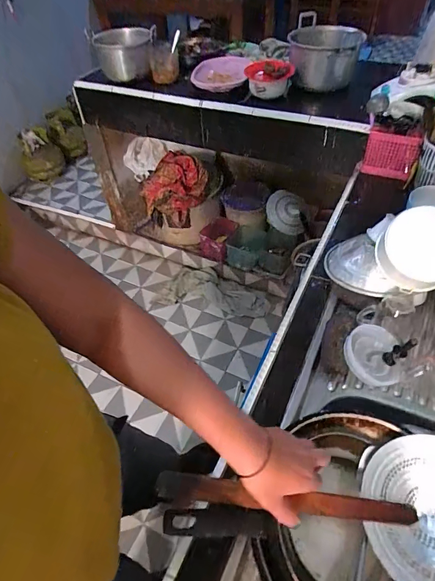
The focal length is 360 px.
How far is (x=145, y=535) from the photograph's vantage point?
1229mm

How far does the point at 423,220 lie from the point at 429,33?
2.613 feet

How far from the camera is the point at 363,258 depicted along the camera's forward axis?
2.623ft

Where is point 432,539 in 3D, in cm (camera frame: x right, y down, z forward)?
(30.6, 35.4, 51.8)

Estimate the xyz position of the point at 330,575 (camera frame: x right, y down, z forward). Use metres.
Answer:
(0.156, 0.394, 0.502)

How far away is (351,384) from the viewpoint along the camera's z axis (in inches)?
27.42

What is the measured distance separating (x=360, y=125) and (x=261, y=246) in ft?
2.673

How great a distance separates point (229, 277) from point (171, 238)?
0.428 m

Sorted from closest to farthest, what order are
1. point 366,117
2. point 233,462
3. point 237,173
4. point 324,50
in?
point 233,462, point 366,117, point 324,50, point 237,173

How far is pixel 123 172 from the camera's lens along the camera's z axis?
2.064 metres

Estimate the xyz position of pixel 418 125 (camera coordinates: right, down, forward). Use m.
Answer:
(0.562, -0.462, 1.017)

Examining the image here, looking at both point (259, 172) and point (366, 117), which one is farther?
point (259, 172)

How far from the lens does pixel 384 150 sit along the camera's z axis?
3.684 ft

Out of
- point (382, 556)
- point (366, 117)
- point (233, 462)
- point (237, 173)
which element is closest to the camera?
point (233, 462)

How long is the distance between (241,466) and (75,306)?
0.256 meters

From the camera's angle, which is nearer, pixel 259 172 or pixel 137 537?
pixel 137 537

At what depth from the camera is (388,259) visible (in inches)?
29.60

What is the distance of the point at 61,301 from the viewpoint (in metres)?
0.368

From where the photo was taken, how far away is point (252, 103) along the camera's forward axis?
136.3cm

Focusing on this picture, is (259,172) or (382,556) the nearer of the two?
(382,556)

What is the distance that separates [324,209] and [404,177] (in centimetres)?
65.3

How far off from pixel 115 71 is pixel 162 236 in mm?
887

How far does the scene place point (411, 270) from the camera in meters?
0.720
